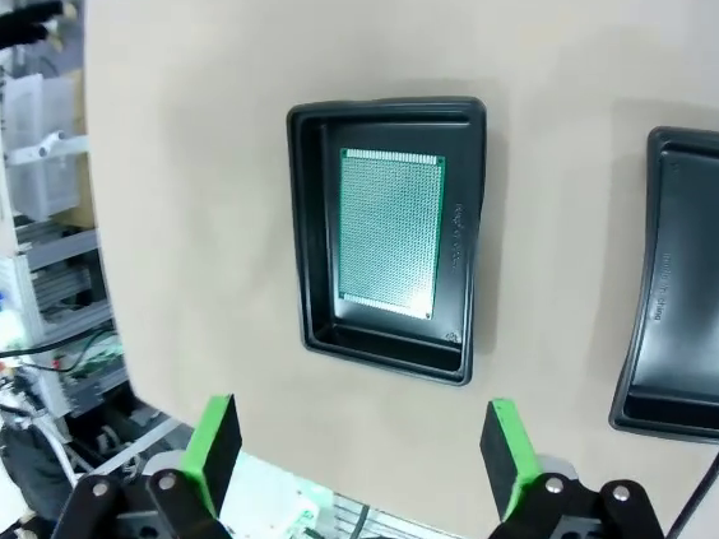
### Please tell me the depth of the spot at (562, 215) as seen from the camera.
269 millimeters

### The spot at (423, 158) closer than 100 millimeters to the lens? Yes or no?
no

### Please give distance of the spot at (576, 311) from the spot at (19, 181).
1807 millimeters

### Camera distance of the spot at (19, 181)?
1347 millimeters

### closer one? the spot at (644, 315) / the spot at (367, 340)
the spot at (644, 315)

